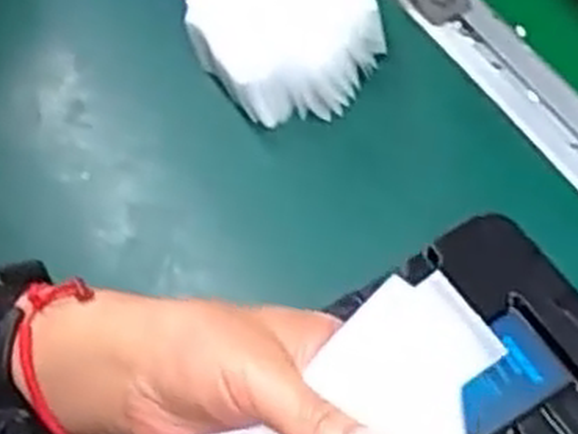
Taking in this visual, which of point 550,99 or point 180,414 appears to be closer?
point 180,414

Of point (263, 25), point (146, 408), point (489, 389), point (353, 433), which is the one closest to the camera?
point (353, 433)

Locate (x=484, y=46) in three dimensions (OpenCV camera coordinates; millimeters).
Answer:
(118, -103, 599)

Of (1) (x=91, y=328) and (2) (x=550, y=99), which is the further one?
(2) (x=550, y=99)

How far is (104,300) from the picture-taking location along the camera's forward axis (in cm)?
39.2

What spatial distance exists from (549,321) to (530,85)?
0.599 feet

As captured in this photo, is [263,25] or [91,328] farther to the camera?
[263,25]

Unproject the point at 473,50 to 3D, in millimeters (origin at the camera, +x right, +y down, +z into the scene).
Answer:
(111, -100, 601)

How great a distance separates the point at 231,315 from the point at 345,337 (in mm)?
44

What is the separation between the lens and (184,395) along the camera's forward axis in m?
0.362

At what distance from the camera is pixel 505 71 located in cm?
59.1

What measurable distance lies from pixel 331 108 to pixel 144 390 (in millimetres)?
252

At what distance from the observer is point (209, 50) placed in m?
0.579

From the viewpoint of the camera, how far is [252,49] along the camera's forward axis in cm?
56.0

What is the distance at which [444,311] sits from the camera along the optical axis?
13.92 inches

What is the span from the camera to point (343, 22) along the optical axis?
55.7 cm

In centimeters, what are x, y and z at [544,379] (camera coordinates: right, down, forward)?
(11.4, 7.3, 43.8)

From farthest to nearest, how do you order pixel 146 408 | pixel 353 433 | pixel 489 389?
pixel 489 389 > pixel 146 408 > pixel 353 433

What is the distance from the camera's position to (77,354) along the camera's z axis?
383mm

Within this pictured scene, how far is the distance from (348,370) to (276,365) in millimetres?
26

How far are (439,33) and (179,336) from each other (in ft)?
1.028

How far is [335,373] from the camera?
0.359 m

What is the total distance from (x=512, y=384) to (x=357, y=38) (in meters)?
0.224
